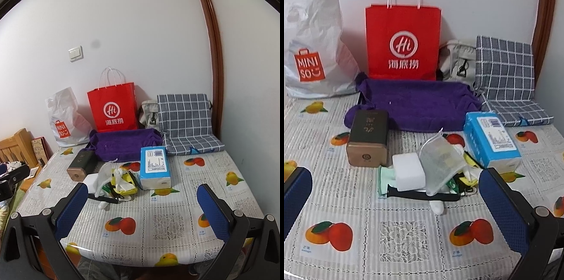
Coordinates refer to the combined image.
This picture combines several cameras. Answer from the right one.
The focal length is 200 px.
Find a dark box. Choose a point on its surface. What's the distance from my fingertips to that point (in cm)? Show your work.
Where the fingertips would meet: at (395, 164), depth: about 13.1 cm
Dark box: at (368, 141), depth: about 38.3 cm
Forward = object depth - fingertip depth = 38.3 - 13.1 = 25.2 cm
Right of the fingertips: about -5.2 cm
Down from the fingertips: about 2.3 cm
Total distance = sqrt(forward^2 + right^2 + down^2) = sqrt(25.2^2 + (-5.2)^2 + 2.3^2) = 25.8 cm
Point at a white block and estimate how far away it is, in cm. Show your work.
Pixel: (408, 172)
Edge pixels: (394, 175), (423, 170)
Size in pixels = sqrt((423 - 394)^2 + (175 - 170)^2) = 29 px
True size: about 5.1 cm
Depth = focal length * true size / size in pixels = 200 * 5.1 / 29 = 35.2 cm
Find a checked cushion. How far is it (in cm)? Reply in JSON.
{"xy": [507, 81], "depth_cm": 60.2}
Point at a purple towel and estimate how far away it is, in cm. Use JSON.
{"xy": [419, 107], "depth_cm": 58.6}
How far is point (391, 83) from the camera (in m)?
0.649
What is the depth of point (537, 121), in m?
0.518
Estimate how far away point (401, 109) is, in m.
0.571
